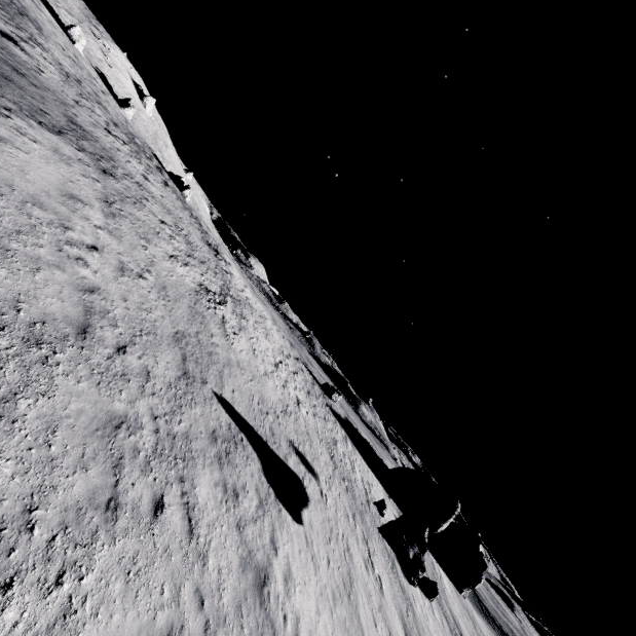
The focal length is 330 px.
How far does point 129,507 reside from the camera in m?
6.34

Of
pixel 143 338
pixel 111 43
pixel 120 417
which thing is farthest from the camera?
pixel 111 43

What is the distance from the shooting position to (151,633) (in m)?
5.42

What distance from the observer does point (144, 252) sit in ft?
46.0

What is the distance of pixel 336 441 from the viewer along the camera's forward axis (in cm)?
2828

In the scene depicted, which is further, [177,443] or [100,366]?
[177,443]

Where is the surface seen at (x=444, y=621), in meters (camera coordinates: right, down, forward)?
(11.19, 26.99, 29.67)

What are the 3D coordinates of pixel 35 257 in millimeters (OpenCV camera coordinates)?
(-6806, -1460, 7797)

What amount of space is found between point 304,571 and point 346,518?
8.81 m

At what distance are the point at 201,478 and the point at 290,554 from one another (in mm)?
4708

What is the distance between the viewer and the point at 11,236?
747 cm

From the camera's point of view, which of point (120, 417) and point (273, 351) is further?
point (273, 351)

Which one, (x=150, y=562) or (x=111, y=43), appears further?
(x=111, y=43)

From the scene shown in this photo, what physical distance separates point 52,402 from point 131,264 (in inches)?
292

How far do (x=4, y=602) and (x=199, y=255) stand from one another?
63.6 ft

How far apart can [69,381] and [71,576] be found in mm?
3470

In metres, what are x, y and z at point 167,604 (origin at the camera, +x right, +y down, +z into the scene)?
(-2.73, 5.19, 5.97)

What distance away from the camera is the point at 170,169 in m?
65.4

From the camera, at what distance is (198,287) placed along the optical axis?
17885 mm

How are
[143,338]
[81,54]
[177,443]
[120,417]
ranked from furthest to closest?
[81,54] → [143,338] → [177,443] → [120,417]

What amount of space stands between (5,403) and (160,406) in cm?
403

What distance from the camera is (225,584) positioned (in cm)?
759

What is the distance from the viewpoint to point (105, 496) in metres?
5.98
